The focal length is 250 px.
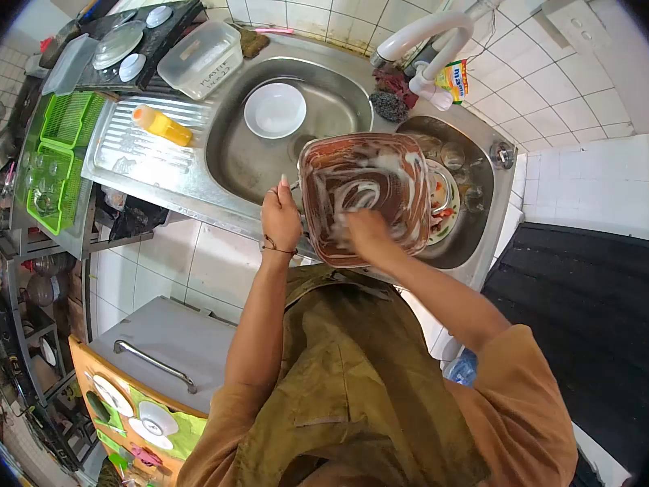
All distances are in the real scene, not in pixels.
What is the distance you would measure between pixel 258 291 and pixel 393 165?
14.96 inches

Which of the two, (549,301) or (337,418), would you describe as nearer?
(337,418)

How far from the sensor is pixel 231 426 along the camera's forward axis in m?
0.228

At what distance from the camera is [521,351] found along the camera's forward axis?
213 millimetres

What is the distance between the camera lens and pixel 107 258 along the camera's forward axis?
4.012 ft

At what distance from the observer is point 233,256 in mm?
1273

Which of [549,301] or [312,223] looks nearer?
[312,223]

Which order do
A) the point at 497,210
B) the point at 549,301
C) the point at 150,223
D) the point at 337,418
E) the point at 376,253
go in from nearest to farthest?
the point at 337,418
the point at 376,253
the point at 497,210
the point at 150,223
the point at 549,301

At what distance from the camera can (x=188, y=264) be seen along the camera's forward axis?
4.178 feet

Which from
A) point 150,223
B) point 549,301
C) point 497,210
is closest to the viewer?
point 497,210

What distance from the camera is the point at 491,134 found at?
1.734 ft

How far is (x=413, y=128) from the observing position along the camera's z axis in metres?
0.580

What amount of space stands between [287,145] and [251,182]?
0.451 ft

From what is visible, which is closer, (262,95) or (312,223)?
(312,223)

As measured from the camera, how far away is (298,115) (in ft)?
1.900

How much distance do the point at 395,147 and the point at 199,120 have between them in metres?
0.441

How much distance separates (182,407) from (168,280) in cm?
93.7

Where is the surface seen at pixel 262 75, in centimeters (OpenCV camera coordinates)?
(-15.8, -43.4, 52.7)

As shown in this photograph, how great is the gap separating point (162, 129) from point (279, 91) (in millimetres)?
340

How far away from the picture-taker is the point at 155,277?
128.0cm

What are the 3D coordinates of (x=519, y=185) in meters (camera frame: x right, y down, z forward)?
(1.465, -0.444, 1.413)

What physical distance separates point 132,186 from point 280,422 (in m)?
0.591

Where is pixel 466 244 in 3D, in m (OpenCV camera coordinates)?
(0.392, 0.000, 0.610)
